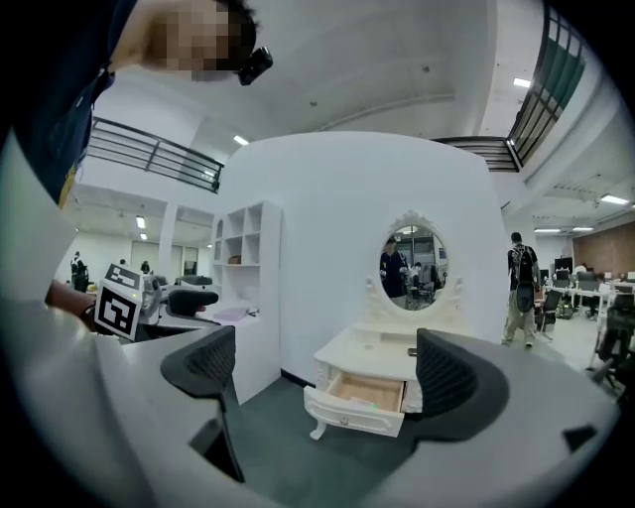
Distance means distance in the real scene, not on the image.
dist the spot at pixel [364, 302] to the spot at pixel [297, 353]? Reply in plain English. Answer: Taking depth into account, the spot at pixel [364, 302] and the spot at pixel [297, 353] are 3.4 ft apart.
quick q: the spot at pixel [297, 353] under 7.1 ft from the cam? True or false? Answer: true
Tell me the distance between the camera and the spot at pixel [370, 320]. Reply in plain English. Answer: Measured from the camera, the spot at pixel [370, 320] is 3.3 ft away.
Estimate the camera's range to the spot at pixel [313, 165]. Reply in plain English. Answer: The range from the camera to the spot at pixel [313, 165] is 5.0 ft.
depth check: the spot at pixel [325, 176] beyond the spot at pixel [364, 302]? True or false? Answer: true
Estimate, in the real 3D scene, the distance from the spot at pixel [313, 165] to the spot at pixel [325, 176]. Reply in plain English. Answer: From the spot at pixel [313, 165] to the spot at pixel [325, 176] it is 0.8 ft.
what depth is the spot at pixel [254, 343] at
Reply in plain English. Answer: Looking through the camera, the spot at pixel [254, 343] is about 4.3 ft away.
